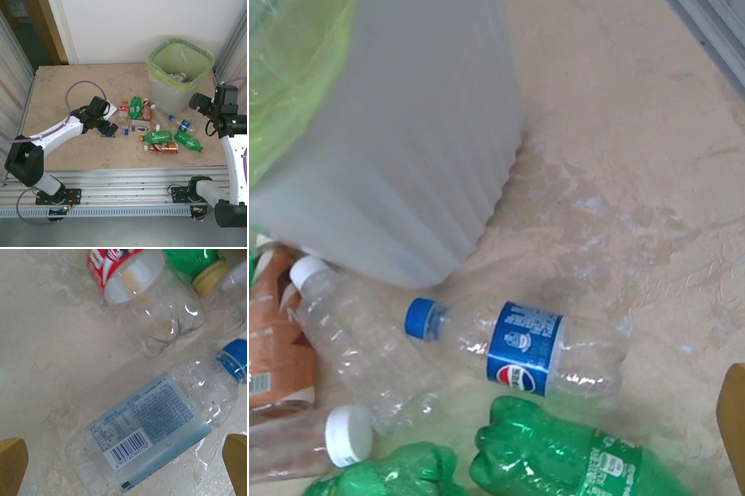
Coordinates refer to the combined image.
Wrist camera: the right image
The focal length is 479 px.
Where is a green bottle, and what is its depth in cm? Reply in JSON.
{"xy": [578, 465], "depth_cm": 28.2}
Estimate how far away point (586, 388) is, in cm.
30.7
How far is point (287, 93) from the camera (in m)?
0.14
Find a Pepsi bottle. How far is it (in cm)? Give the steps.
Location: (529, 347)
Endpoints: (404, 326), (619, 371)
Span in pixels = √((619 - 404)² + (371 - 326)²) = 220 px
Physical span ≈ 15.5 cm
Depth = focal length × physical span / span in pixels = 479 × 15.5 / 220 = 33.7 cm
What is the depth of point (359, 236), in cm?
25.1
